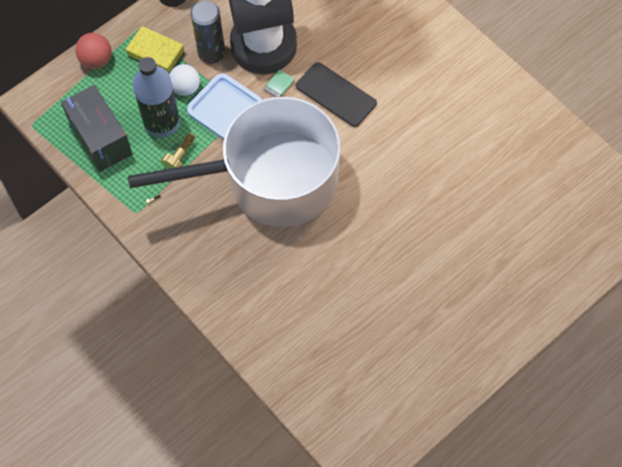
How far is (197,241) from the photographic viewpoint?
210.9cm

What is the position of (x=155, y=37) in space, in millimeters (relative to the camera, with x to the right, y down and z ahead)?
(-292, -369, 2261)

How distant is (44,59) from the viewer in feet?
8.824

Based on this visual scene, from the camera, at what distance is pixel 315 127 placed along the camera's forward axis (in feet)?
7.045

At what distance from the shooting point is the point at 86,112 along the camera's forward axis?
2141 millimetres

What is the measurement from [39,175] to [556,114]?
139.6 centimetres

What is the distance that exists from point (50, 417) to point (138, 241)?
94.8 cm

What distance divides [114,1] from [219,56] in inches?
22.57

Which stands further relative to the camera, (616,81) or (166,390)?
(616,81)

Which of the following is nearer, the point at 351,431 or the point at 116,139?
the point at 351,431

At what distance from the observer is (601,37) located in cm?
332.9

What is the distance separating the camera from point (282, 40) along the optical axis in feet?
7.364

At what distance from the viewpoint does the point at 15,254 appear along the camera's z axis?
3.078m

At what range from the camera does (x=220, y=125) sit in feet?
7.233

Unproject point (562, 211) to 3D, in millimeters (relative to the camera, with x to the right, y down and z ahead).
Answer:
(444, -39, 2122)

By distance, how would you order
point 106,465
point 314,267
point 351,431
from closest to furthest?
point 351,431 < point 314,267 < point 106,465

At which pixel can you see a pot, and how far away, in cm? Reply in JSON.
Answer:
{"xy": [272, 161], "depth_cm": 217.0}

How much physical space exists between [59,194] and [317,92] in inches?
45.40

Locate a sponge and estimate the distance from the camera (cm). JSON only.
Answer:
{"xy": [155, 49], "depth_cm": 224.9}
